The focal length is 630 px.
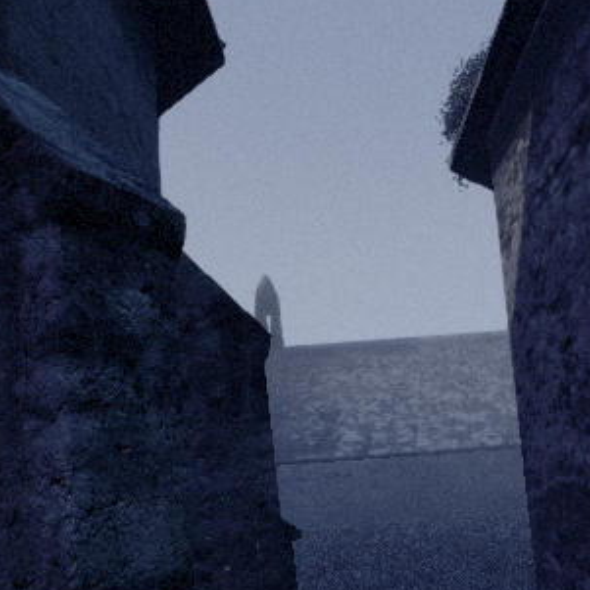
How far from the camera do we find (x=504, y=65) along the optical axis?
7.56 meters

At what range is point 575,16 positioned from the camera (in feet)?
19.8

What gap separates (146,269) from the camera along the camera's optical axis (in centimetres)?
297

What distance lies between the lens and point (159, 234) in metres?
3.00

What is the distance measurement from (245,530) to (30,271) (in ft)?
12.1

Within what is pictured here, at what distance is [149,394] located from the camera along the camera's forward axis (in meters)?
2.76

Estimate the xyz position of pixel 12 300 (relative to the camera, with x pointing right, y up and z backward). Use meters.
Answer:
(-1.15, -0.05, -2.66)

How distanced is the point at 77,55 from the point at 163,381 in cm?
301

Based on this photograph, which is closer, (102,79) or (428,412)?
(102,79)

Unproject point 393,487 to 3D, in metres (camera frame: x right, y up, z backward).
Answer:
(4.29, -8.50, -26.23)

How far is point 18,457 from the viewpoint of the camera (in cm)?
247

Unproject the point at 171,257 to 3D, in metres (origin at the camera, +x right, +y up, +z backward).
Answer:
(-0.58, 0.15, -3.09)

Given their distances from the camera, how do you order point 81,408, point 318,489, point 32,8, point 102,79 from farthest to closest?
1. point 318,489
2. point 102,79
3. point 32,8
4. point 81,408

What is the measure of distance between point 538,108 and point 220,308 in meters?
4.18

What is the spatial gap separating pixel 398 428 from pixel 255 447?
23197 millimetres

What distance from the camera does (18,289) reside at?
8.73 feet

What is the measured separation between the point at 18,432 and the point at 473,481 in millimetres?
26232

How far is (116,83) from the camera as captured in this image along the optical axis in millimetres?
5640

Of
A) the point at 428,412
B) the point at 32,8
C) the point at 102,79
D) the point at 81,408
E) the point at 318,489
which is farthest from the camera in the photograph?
the point at 428,412

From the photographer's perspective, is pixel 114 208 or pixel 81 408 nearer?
pixel 81 408

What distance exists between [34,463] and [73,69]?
3.22m

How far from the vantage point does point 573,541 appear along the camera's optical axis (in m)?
6.35

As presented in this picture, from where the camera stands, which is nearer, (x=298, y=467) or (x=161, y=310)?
(x=161, y=310)
